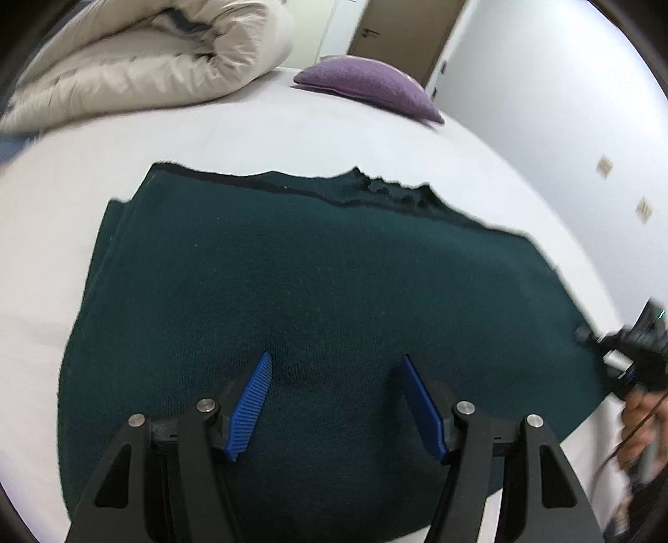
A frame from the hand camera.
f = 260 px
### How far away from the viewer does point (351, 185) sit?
About 237 mm.

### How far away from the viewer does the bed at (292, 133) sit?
About 305 mm.

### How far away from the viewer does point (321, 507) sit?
About 79 mm.

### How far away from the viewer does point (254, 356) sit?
About 103 mm.

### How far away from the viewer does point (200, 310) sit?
About 119 mm.

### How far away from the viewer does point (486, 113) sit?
About 1352 mm.

